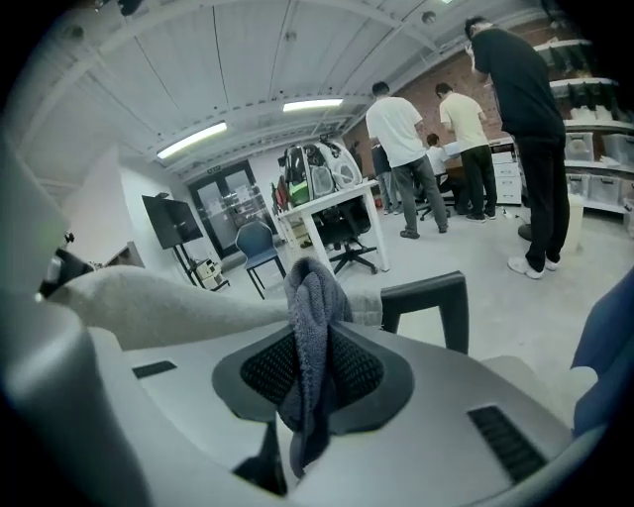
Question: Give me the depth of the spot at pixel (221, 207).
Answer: 387 centimetres

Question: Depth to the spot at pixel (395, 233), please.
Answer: 195 centimetres

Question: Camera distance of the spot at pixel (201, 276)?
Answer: 242 centimetres

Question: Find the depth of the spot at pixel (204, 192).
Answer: 362 centimetres

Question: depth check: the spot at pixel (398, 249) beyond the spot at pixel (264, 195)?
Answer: nope

